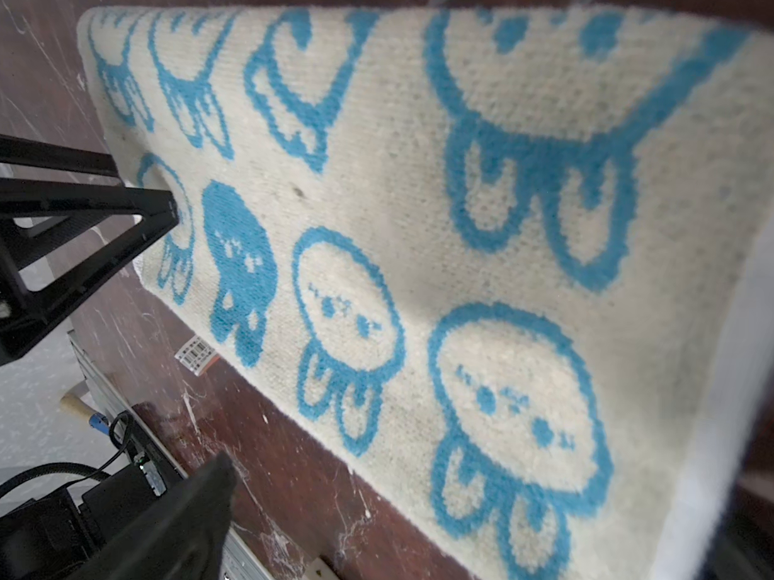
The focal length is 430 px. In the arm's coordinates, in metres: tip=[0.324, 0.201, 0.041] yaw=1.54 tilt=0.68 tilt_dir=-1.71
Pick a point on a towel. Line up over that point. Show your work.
Towel: at (439, 215)
Where the gripper would land: (475, 429)
Gap right in the image ≈ -0.012 m
Gap up in the image ≈ 0.051 m
Image right, in the arm's axes = (cos(yaw), sin(yaw)) = (cos(1.54), sin(1.54)) = (0.031, 1.000)
Image up, in the arm's axes = (-sin(yaw), cos(yaw)) = (-1.000, 0.031)
Move = gap right × image right + gap up × image up = -0.012 × (0.031, 1.000) + 0.051 × (-1.000, 0.031) = (-0.051, -0.010) m
Target = tip + move = (0.324, 0.201) + (-0.051, -0.010) = (0.273, 0.191) m
Length of the move = √((-0.051)² + (-0.010)²) = 0.052 m
Lined up before moving (within 0.02 m)? 0.052 ≥ 0.02, so no
